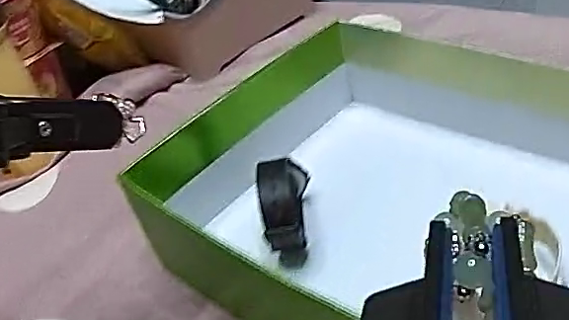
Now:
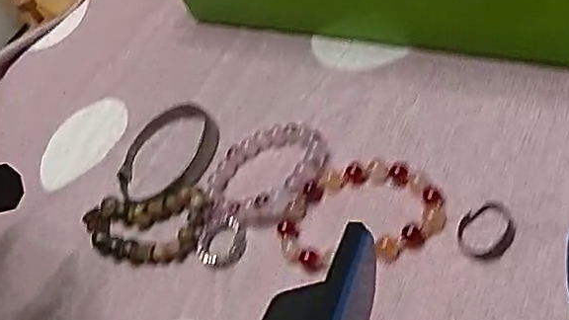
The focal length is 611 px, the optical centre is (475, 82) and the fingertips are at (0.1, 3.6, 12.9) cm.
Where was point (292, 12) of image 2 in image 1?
[259, 315]
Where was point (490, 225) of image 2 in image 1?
out of view
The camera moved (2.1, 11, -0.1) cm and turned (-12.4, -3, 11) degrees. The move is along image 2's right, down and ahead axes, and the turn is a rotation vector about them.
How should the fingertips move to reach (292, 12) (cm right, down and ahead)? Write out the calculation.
In image 1: (259, 315)
Lens distortion: too large to triangulate
Estimated depth ≈ 30.3 cm
Right of the camera ≈ -9.4 cm
Down from the camera ≈ -3.6 cm
Offset = (right, down, depth) − fingertips = (-9.4, -3.6, 30.3) − (0.1, 3.6, 12.9) = (-9.5, -7.2, 17.4) cm
Would closing now pinch that exact spot? no
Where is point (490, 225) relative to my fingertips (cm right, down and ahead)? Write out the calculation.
In image 1: out of view, so can't triangulate
Estimated depth ≈ 20.8 cm
Right of the camera = (x − centre x) × depth ÷ focal length = (490 − 475) × 20.8 ÷ 611 = 0.5 cm
Down from the camera = (y − centre y) × depth ÷ focal length = (225 − 82) × 20.8 ÷ 611 = 4.9 cm
Offset = (right, down, depth) − fingertips = (0.5, 4.9, 20.8) − (0.1, 3.6, 12.9) = (0.4, 1.3, 7.9) cm
Would closing now pinch that exact spot? no
